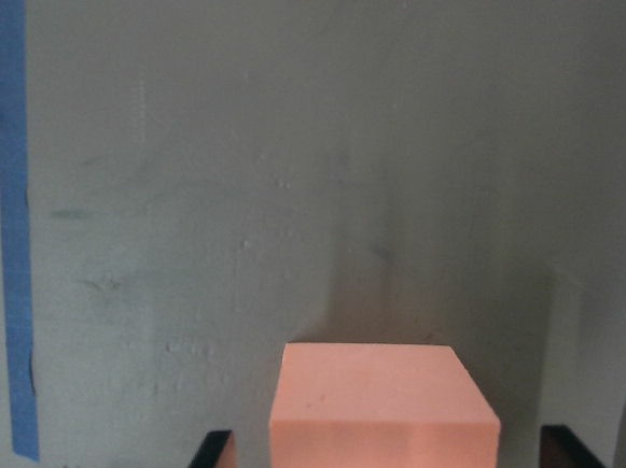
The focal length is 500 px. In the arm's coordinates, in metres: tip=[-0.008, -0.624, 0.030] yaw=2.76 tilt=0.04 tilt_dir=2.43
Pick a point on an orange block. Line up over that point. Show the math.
Orange block: pixel (384, 429)
Going straight down, the gripper lands at: (384, 439)
Error right in the picture: about -0.002 m
Error up in the picture: about 0.016 m
Picture right, in the arm's axes = (cos(yaw), sin(yaw)) = (cos(2.76), sin(2.76)) = (-0.928, 0.372)
Picture up, in the arm's axes = (-sin(yaw), cos(yaw)) = (-0.372, -0.928)
Move = error right * picture right + error up * picture up = -0.002 * (-0.928, 0.372) + 0.016 * (-0.372, -0.928) = (-0.004, -0.016) m
Target = tip + move = (-0.008, -0.624) + (-0.004, -0.016) = (-0.012, -0.640) m
Length of the move = sqrt((-0.004)^2 + (-0.016)^2) = 0.016 m
Lined up before moving (within 0.02 m)? 0.016 < 0.02, so yes
